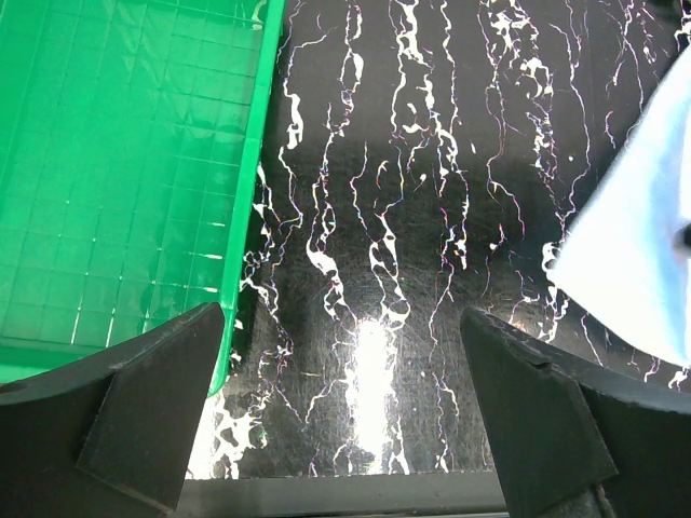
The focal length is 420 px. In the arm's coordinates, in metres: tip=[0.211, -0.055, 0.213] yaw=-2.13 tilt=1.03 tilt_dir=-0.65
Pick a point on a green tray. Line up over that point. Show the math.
Green tray: at (135, 99)
Going straight down, the gripper lands at: (307, 324)
Gap right in the picture ≈ -0.152 m
Gap up in the picture ≈ 0.188 m
Picture right, in the arm's axes = (cos(yaw), sin(yaw)) = (cos(-2.13), sin(-2.13)) = (-0.531, -0.848)
Picture up, in the arm's axes = (-sin(yaw), cos(yaw)) = (0.848, -0.531)
Move = gap right * picture right + gap up * picture up = -0.152 * (-0.531, -0.848) + 0.188 * (0.848, -0.531) = (0.240, 0.029) m
Goal = tip + move = (0.211, -0.055) + (0.240, 0.029) = (0.451, -0.026) m
Length of the move = sqrt(0.240^2 + 0.029^2) = 0.242 m
Lined up before the move (within 0.02 m)? 0.242 >= 0.02, so no
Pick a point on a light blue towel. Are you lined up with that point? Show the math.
Light blue towel: at (622, 267)
Going straight down, the gripper lands at: (307, 324)
Gap right in the picture ≈ 0.300 m
Gap up in the picture ≈ 0.057 m
Picture right, in the arm's axes = (cos(yaw), sin(yaw)) = (cos(-2.13), sin(-2.13)) = (-0.531, -0.848)
Picture up, in the arm's axes = (-sin(yaw), cos(yaw)) = (0.848, -0.531)
Move = gap right * picture right + gap up * picture up = 0.300 * (-0.531, -0.848) + 0.057 * (0.848, -0.531) = (-0.111, -0.285) m
Goal = tip + move = (0.211, -0.055) + (-0.111, -0.285) = (0.100, -0.340) m
Length of the move = sqrt((-0.111)^2 + (-0.285)^2) = 0.306 m
Lined up (within 0.02 m)? 0.306 >= 0.02, so no
